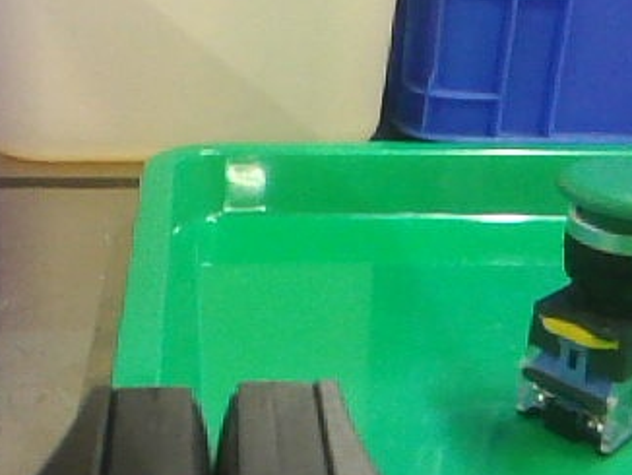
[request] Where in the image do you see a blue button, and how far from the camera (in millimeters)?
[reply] no blue button visible
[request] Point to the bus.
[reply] not in frame
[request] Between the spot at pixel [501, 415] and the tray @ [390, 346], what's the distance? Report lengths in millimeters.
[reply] ~49 millimeters
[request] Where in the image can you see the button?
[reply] [607, 309]
